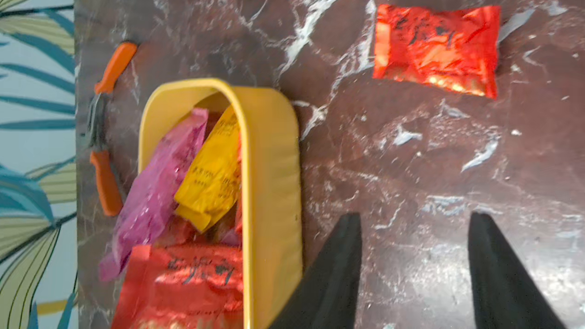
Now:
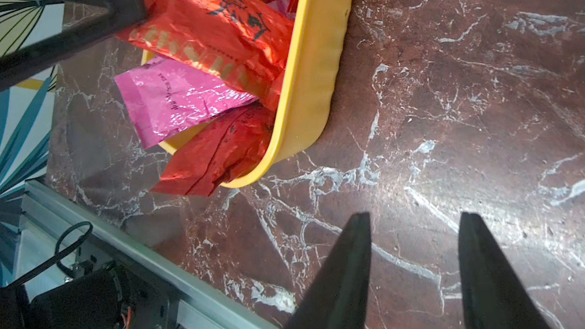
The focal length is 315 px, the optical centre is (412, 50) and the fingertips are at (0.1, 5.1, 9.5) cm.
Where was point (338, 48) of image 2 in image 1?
[297, 251]
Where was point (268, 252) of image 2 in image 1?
out of view
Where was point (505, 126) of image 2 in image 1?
[442, 303]
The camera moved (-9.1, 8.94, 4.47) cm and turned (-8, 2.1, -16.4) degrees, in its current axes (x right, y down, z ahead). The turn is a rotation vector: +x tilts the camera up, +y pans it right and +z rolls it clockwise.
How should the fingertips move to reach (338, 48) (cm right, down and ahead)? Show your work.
In image 1: (297, 251)
Lens distortion: small, but non-square pixels can throw off triangulation
Depth by eye ≈ 24.5 cm
Right of the camera = (x − centre x) × depth ÷ focal length = (338 − 412) × 24.5 ÷ 315 = -5.8 cm
Down from the camera = (y − centre y) × depth ÷ focal length = (48 − 50) × 24.5 ÷ 315 = -0.2 cm
From the fingertips = (right, down, depth) − fingertips = (-5.8, -0.2, 24.5) − (0.1, 5.1, 9.5) = (-5.9, -5.3, 15.0) cm
Is that point where the fingertips would close? no
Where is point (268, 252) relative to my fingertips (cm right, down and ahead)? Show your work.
In image 1: out of view, so can't triangulate
Depth by eye ≈ 28.1 cm
Right of the camera ≈ -12.9 cm
Down from the camera ≈ 16.9 cm
From the fingertips = (right, down, depth) − fingertips = (-12.9, 16.9, 28.1) − (0.1, 5.1, 9.5) = (-13.0, 11.8, 18.6) cm
Is that point where the fingertips would close? no
